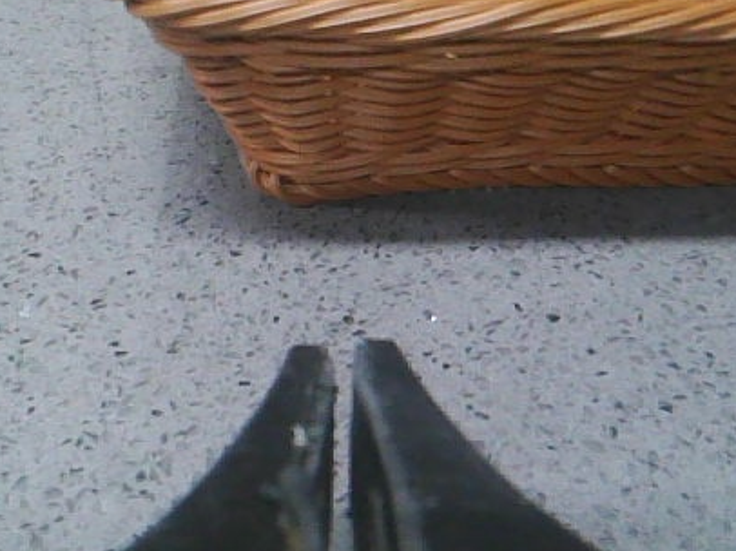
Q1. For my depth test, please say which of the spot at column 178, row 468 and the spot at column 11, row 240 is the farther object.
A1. Probably the spot at column 11, row 240.

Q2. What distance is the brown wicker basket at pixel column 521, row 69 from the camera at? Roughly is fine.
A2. It's 18 centimetres away.

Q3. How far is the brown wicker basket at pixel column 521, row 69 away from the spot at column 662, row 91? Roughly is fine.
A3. Just about 4 centimetres.

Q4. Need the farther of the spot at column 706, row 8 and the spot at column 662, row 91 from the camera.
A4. The spot at column 662, row 91 is the more distant one.

